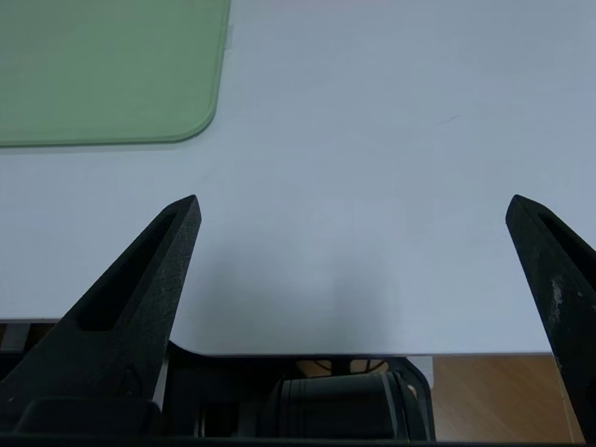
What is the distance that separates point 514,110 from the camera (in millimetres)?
328

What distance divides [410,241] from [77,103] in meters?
0.311

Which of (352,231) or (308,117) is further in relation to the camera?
(308,117)

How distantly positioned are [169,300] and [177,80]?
1.043ft

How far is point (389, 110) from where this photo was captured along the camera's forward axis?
339mm

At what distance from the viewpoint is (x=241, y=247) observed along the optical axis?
0.986ft

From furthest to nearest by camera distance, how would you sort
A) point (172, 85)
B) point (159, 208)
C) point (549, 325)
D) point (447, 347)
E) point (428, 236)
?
point (172, 85)
point (159, 208)
point (428, 236)
point (447, 347)
point (549, 325)

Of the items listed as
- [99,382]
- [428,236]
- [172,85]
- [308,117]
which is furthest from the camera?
[172,85]

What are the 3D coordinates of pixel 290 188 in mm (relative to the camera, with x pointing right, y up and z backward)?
(-5, 27, -317)

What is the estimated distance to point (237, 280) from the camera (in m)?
0.290

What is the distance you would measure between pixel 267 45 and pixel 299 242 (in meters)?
0.201

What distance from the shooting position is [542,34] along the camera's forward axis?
359mm

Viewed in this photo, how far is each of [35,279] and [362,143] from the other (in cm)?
26.9

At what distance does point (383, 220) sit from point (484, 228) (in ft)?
0.243

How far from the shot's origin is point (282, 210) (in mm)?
309

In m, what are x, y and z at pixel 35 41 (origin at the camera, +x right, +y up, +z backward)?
(-0.255, 0.177, -0.404)

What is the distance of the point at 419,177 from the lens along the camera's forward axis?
310 millimetres

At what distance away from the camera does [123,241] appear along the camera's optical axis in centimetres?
31.1

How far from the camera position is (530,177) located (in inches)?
11.90

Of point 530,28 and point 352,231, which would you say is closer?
point 352,231

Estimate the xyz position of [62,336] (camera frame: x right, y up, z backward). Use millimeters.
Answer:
(-42, -20, -74)

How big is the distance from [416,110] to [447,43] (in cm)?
8.4
